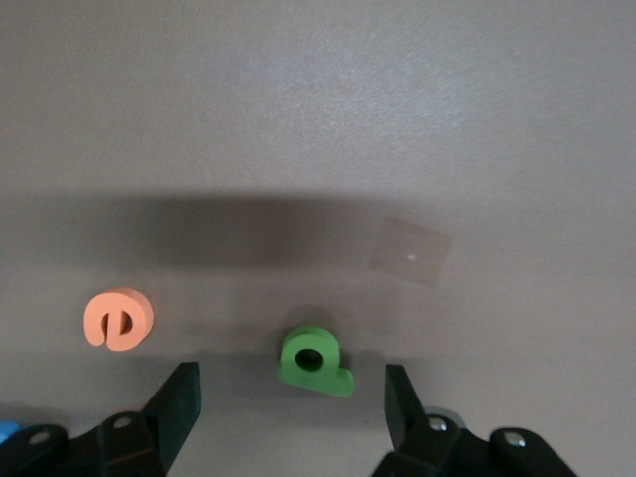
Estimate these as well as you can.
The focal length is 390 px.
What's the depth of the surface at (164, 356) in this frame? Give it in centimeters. 16.6 cm.
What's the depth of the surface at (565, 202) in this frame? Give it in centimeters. 15.4 cm.
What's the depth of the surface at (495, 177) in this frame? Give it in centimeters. 15.2 cm.
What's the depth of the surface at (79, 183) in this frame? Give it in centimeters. 15.2 cm.
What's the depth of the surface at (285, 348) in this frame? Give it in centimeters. 15.7 cm.
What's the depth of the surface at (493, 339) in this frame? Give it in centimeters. 16.5 cm.
